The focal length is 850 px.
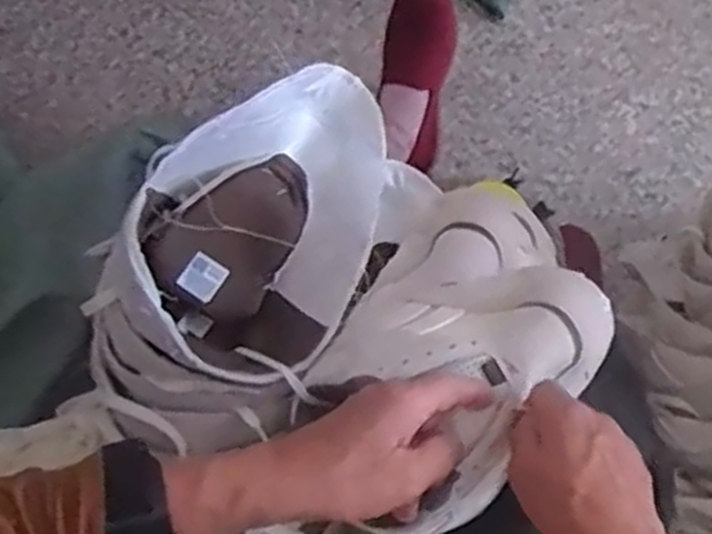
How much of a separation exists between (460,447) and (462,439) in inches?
0.57

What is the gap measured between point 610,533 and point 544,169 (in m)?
0.722

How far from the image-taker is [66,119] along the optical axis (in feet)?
3.647

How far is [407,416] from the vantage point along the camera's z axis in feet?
1.502

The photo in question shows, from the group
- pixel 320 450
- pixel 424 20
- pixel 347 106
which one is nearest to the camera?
pixel 320 450

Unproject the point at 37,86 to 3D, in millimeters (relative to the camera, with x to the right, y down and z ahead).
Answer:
(-421, -239, 1121)

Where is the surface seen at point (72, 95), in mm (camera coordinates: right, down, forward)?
(-375, -226, 1118)

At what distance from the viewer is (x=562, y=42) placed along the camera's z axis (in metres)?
1.146

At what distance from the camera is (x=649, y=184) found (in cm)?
108.3

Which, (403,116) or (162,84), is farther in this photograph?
(162,84)

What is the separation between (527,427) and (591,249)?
59.0cm

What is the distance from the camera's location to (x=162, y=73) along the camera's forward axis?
113.6 centimetres

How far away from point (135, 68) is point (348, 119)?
670 millimetres

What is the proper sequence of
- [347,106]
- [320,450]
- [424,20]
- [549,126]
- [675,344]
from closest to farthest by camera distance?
[320,450] → [347,106] → [675,344] → [424,20] → [549,126]

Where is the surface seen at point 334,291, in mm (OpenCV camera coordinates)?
(-14, 17, 565)

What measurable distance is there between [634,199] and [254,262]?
664 millimetres

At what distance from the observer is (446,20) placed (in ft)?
3.169

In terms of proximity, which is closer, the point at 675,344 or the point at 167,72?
the point at 675,344

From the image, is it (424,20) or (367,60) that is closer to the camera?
(424,20)

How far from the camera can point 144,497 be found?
418 millimetres

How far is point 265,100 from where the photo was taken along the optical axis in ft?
1.700

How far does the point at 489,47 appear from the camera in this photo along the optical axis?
3.732ft
